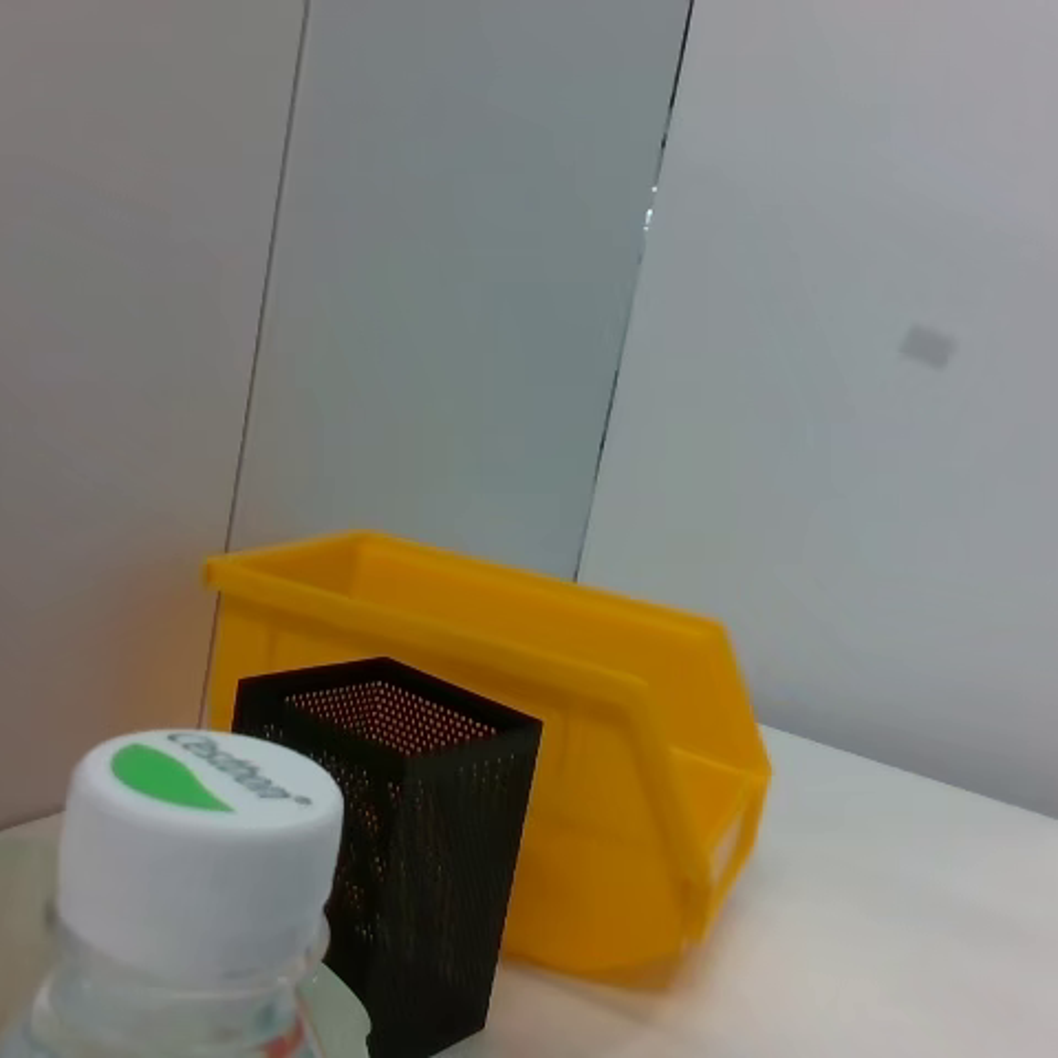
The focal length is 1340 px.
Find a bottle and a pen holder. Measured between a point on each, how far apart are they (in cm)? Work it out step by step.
Bottle: at (201, 836), depth: about 14.8 cm
Pen holder: at (433, 761), depth: about 39.1 cm
Difference in the image plane: about 4.1 cm
Depth difference = 39.1 - 14.8 = 24.3 cm
Total distance = sqrt(difference in the image plane^2 + depth difference^2) = sqrt(4.1^2 + 24.3^2) = 24.6 cm
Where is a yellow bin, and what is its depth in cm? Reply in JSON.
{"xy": [653, 759], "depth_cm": 46.9}
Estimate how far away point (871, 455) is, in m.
0.903
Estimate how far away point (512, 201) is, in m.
0.772
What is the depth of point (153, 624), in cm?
59.1
